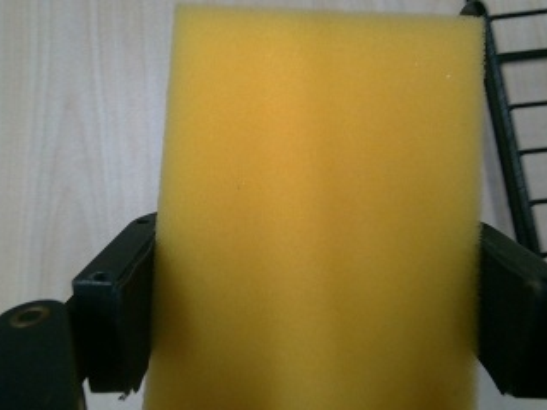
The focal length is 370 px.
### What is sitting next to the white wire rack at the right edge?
The wire rack is black, not white, and a yellow sponge is next to it.

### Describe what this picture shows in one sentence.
A large yellow sponge sits between two black gripper jaws above a pale wood-grain surface, with part of a black wire rack at the right.

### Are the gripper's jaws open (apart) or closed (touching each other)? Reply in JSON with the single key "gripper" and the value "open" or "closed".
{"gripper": "open"}

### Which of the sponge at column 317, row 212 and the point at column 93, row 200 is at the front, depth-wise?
the sponge at column 317, row 212

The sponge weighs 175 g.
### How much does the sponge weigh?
175 g

